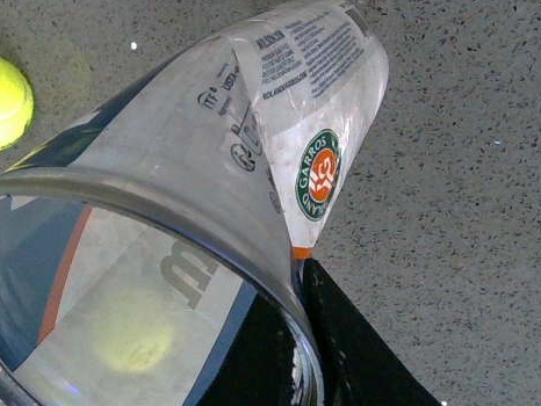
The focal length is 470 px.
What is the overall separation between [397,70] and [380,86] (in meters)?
0.04

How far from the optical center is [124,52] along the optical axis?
0.28 metres

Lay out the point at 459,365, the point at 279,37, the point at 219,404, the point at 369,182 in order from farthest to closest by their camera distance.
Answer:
the point at 459,365 > the point at 369,182 > the point at 279,37 > the point at 219,404

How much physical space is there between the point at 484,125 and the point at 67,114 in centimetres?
26.9

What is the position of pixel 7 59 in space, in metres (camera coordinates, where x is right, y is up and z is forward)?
(-0.186, 0.101, 0.313)

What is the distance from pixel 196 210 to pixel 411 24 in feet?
0.65

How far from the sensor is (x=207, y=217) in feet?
0.23

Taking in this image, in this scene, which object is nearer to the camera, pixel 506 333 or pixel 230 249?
pixel 230 249

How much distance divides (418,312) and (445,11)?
0.19m

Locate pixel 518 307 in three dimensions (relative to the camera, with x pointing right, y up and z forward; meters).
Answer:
(0.149, -0.063, 0.288)

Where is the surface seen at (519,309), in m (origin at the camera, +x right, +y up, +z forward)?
(0.150, -0.064, 0.288)

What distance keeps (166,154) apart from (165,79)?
2.7cm

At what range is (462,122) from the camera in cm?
24.4

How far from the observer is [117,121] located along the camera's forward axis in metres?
0.08

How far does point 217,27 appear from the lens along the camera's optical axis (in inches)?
10.17

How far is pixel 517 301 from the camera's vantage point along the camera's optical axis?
28.6 cm

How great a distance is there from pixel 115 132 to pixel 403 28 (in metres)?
0.20

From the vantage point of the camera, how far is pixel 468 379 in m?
0.33

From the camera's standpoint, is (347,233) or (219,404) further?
(347,233)

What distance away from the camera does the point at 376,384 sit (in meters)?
0.07

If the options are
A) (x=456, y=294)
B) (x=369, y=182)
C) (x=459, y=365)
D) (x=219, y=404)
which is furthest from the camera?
(x=459, y=365)

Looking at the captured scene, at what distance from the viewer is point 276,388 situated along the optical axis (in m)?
0.07

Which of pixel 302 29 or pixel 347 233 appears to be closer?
pixel 302 29
